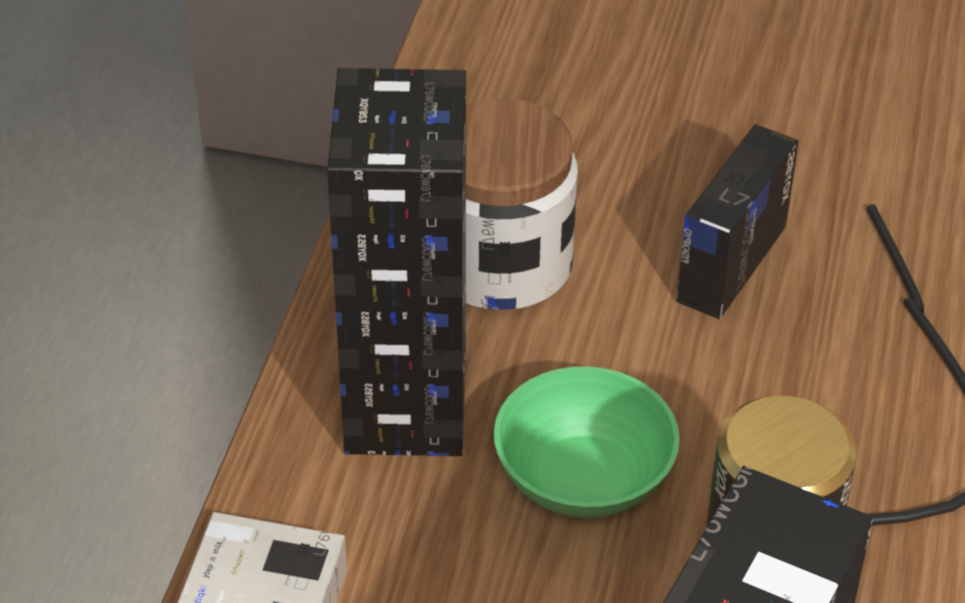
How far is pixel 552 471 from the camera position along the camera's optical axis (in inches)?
46.04

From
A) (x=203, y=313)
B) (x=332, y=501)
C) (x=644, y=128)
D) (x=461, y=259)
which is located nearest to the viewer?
(x=461, y=259)

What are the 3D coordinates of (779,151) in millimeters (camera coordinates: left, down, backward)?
(-172, -87, -1252)

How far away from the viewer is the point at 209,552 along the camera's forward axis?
1095 mm

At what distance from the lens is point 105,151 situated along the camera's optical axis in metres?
2.56

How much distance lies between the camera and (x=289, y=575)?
108.5 cm

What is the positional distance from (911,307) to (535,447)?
246 mm

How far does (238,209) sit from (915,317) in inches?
53.37

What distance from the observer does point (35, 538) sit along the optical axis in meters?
2.16

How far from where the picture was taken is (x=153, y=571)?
2128 millimetres

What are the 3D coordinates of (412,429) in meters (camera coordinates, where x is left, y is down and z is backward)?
(0.038, 0.069, -1.165)

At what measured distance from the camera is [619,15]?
1.46 m

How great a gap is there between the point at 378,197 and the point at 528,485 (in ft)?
0.59

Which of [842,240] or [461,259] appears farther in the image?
[842,240]

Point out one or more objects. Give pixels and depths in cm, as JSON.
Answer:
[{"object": "jar", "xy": [517, 203], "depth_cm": 119.8}, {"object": "box", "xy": [399, 258], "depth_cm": 107.3}]

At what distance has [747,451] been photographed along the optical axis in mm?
1025

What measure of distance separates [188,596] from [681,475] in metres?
0.28

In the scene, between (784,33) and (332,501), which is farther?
(784,33)
